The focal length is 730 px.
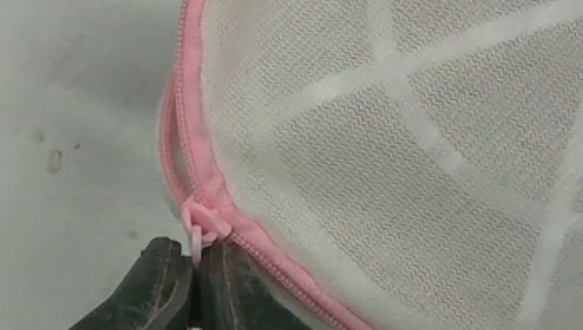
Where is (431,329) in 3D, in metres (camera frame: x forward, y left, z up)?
(0.157, -0.029, -0.035)

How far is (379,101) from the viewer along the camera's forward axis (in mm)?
160

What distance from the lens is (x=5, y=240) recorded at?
0.980 ft

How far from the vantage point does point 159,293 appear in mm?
113

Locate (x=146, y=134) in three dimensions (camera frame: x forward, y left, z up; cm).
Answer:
(31.0, 6.3, 1.3)

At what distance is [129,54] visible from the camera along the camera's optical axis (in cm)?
32.8

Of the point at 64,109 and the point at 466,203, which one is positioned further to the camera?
the point at 64,109

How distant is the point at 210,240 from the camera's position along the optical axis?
0.138 metres

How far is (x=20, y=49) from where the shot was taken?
1.110ft

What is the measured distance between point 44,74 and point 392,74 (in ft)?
0.718

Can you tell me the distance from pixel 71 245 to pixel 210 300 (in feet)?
0.646

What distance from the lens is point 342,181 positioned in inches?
6.17

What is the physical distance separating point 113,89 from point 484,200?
205 mm

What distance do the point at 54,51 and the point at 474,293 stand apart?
24.5 cm

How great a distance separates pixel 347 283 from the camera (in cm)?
15.4

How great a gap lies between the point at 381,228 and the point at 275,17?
0.050 metres

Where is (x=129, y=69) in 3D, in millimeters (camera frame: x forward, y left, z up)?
(325, 74, 43)

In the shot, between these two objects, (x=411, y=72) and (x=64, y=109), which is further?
(x=64, y=109)

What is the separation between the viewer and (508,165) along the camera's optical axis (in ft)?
0.537

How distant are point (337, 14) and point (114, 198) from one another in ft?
0.559
